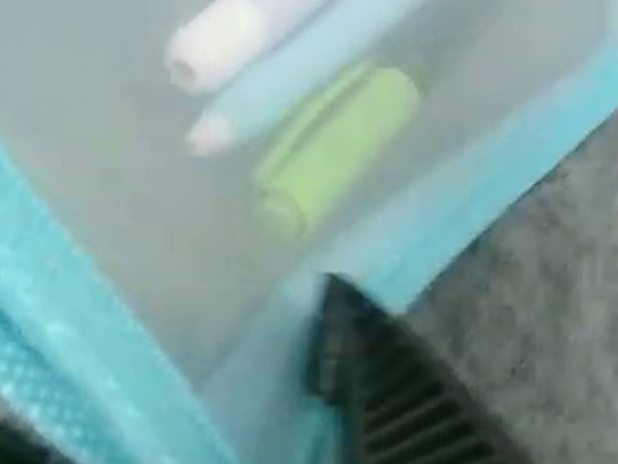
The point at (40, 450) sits 9.3 centimetres from the camera.
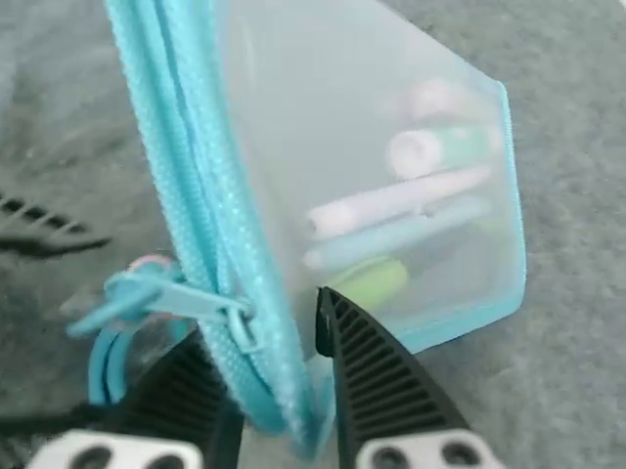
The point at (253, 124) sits 20.9 centimetres from the camera.
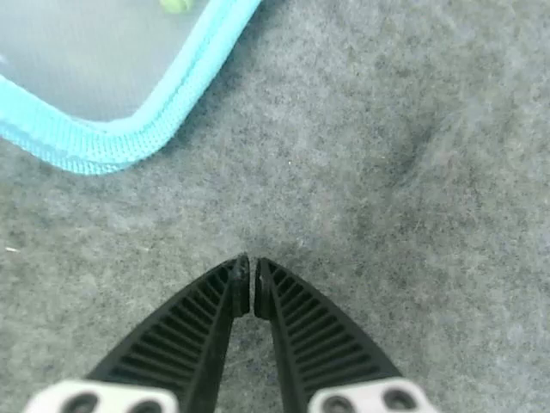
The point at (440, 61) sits 15.5 centimetres from the camera.
